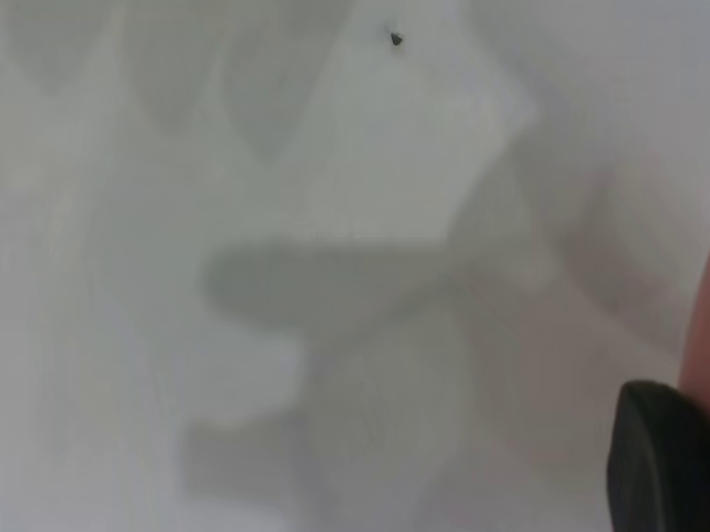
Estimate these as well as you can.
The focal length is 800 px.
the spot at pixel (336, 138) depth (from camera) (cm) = 29.6
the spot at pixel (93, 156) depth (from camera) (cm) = 29.0
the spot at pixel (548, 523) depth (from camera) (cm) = 30.0
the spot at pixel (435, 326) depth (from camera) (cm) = 29.8
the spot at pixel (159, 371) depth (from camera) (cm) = 29.0
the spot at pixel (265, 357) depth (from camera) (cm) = 29.3
